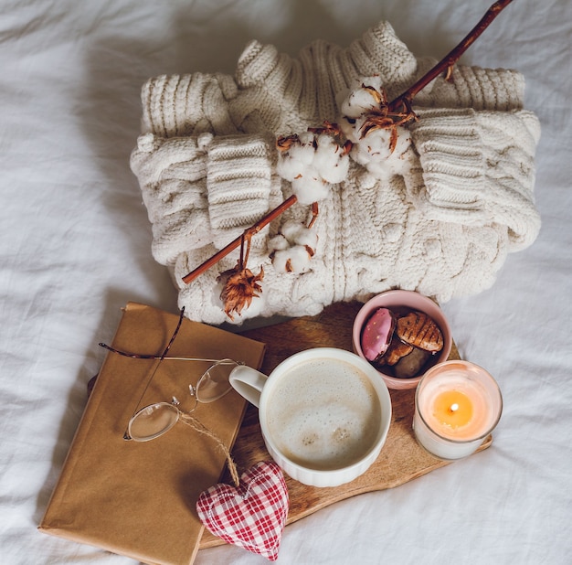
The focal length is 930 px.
Find the true width of the glass candle holder. Roughly is fine. 8 cm
Find the true width of the white ceramic mug. Roughly is fine. 12 cm
Find the true width of the pink ceramic bowl. Roughly is fine. 9 cm
Find the true width of the red checkered fabric heart. Roughly is fine. 8 cm
Find the true width of the eyeglasses. Roughly is fine. 12 cm
